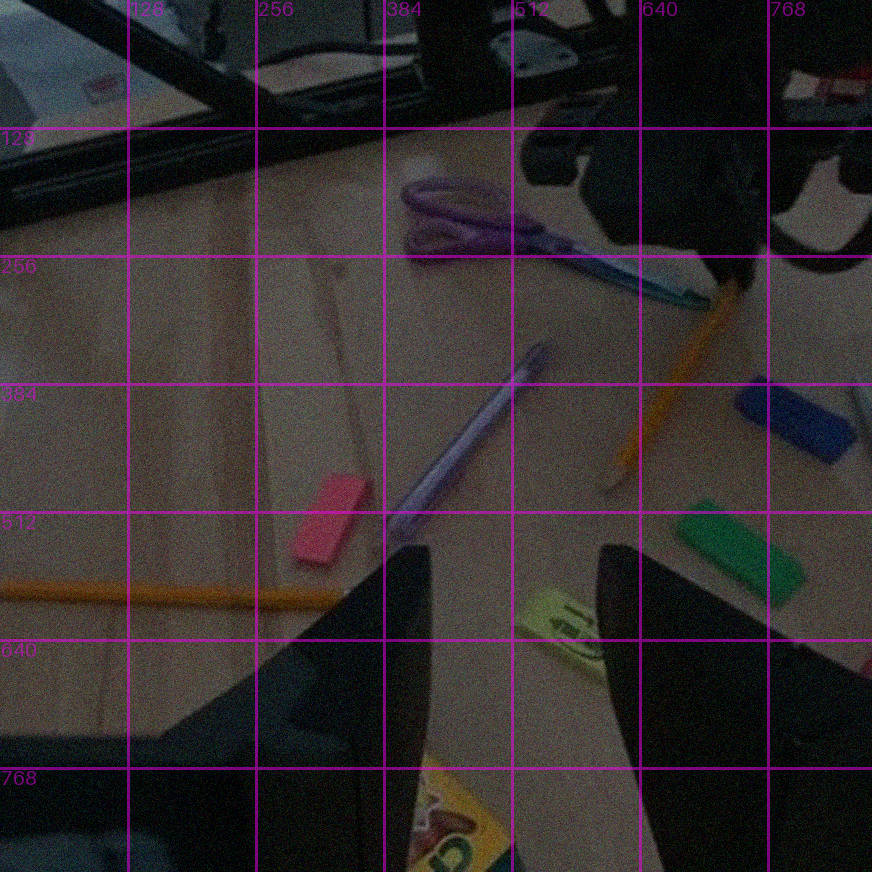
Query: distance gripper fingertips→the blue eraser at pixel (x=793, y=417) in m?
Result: 0.269
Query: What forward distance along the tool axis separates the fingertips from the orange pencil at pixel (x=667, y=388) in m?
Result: 0.249
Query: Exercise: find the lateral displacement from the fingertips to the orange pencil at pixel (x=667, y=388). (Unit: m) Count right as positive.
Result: 0.094
